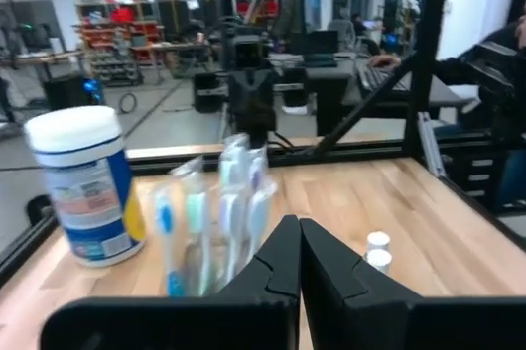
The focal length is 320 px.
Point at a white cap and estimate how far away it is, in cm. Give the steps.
Location: (377, 257)
Opposite edges: (369, 251), (389, 265)
Size in the image = sqrt((389 - 369)^2 + (265 - 251)^2) = 24 px
True size: about 2.3 cm
Distance from the camera = focal length * true size / size in the image = 320 * 2.3 / 24 = 30.7 cm
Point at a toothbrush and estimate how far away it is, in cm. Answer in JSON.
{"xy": [163, 202], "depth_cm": 24.8}
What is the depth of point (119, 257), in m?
0.454
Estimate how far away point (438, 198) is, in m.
0.583
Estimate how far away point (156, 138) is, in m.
2.826
